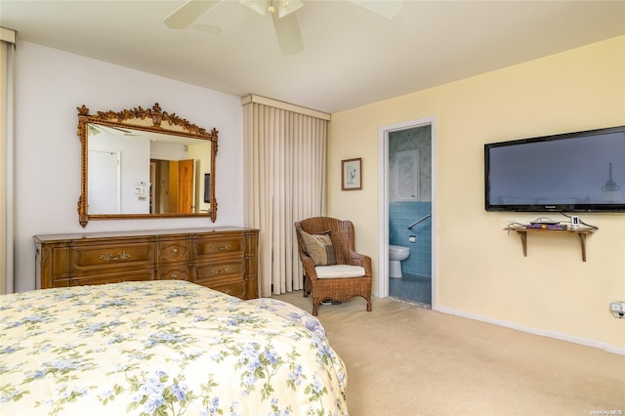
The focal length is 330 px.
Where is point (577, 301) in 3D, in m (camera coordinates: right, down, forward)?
(2.20, 0.77, 2.72)

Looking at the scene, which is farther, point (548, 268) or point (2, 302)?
point (548, 268)

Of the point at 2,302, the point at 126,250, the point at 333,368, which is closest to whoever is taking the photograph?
the point at 333,368

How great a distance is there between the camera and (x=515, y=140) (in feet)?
9.96

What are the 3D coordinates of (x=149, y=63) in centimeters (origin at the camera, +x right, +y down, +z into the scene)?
(-152, -134, 306)

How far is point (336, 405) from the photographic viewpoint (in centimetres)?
116

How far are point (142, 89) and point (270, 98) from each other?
1.41 m

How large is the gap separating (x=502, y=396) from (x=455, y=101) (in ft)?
8.99

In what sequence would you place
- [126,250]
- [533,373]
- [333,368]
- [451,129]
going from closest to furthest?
1. [333,368]
2. [533,373]
3. [126,250]
4. [451,129]

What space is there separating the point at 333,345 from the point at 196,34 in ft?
8.73

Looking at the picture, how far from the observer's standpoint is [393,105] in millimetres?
4008

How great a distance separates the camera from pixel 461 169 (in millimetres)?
3432

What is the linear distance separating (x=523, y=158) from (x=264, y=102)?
111 inches

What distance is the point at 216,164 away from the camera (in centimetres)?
382

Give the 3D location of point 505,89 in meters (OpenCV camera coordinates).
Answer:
(1.83, -1.13, 3.12)

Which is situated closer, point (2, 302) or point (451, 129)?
point (2, 302)

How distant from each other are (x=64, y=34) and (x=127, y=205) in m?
1.46

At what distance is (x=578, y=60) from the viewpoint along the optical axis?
2.72 meters

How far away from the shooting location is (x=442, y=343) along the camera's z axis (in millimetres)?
2713

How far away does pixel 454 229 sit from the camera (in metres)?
3.49

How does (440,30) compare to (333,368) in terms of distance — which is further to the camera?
(440,30)

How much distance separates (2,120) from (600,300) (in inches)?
191

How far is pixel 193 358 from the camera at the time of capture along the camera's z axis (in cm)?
95
